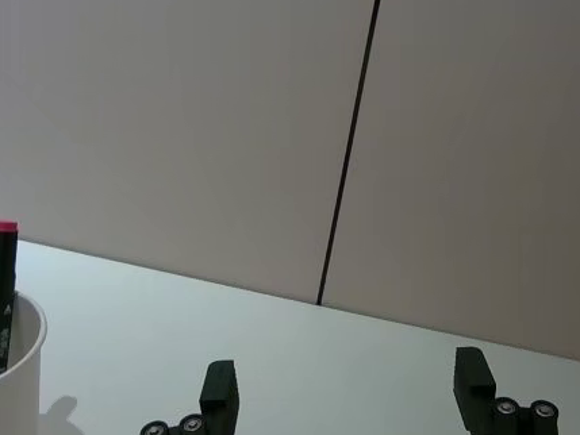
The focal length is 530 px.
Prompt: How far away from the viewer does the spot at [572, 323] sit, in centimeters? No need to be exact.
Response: 47

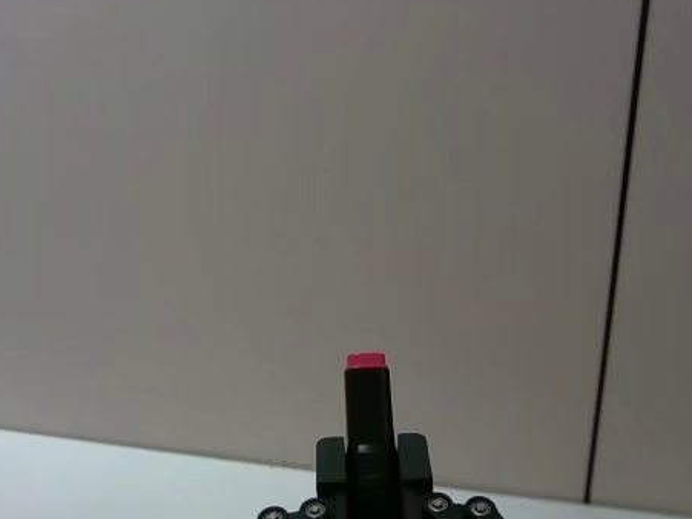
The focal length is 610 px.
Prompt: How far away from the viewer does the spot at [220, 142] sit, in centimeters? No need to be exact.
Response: 38

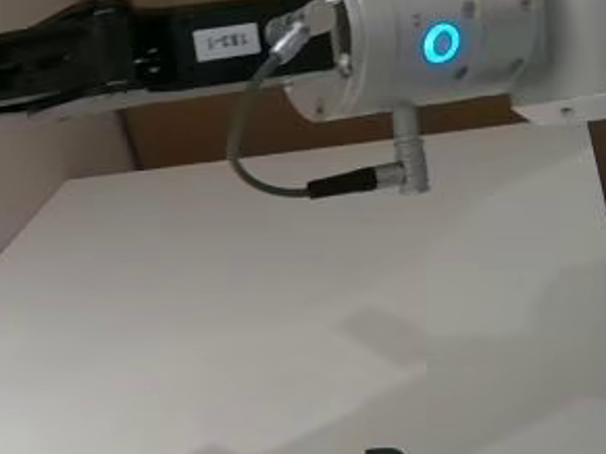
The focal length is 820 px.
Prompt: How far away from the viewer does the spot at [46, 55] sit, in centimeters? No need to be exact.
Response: 22

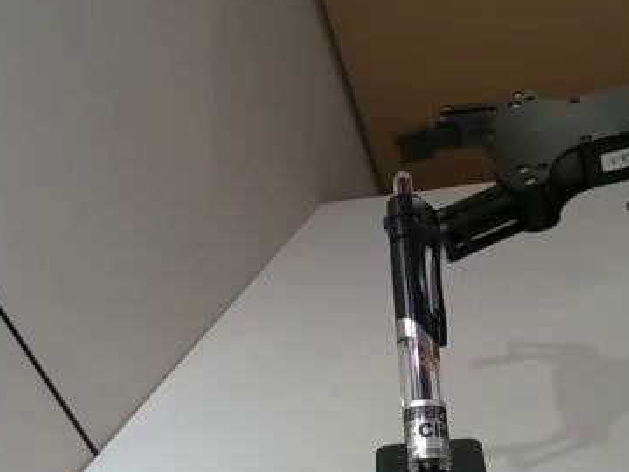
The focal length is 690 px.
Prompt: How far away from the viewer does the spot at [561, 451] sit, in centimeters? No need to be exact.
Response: 42

